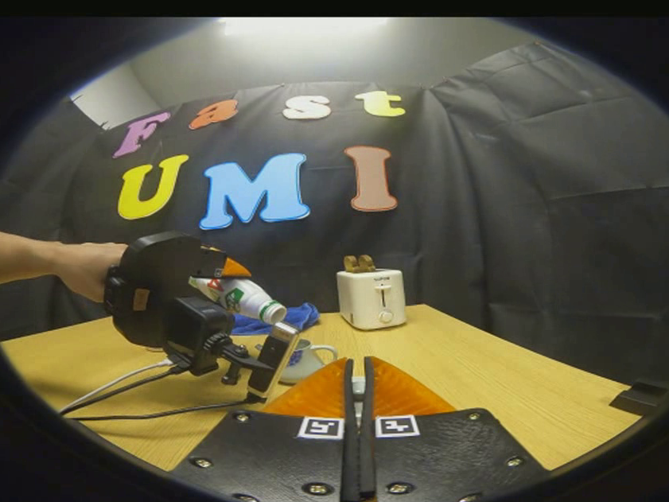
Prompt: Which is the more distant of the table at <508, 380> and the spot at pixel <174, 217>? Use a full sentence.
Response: Between the table at <508, 380> and the spot at pixel <174, 217>, the one lying at greater depth is the spot at pixel <174, 217>.

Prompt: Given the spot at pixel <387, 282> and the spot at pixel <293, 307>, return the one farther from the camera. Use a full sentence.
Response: For the spot at pixel <387, 282> versus the spot at pixel <293, 307>, the deeper object is the spot at pixel <293, 307>.

